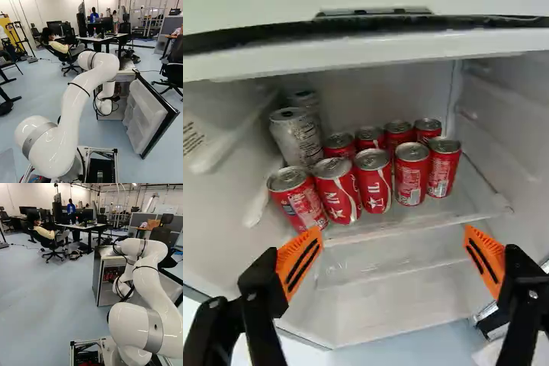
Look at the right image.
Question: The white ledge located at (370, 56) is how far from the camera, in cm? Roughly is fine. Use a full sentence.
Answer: Seen from the camera, the white ledge located at (370, 56) lies at a depth of 15 cm.

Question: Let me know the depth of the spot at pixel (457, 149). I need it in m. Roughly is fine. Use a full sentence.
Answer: The spot at pixel (457, 149) is at a depth of 0.27 m.

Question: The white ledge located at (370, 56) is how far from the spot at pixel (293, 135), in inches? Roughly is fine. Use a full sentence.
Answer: The estimated distance from the white ledge located at (370, 56) to the spot at pixel (293, 135) is 7 in.

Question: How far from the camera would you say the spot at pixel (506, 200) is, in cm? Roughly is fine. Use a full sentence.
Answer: The spot at pixel (506, 200) lies at roughly 30 cm from the camera.

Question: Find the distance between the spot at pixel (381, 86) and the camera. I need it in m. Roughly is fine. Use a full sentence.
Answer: The spot at pixel (381, 86) appears at a camera distance of 0.41 m.

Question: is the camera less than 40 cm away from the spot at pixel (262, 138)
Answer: Yes

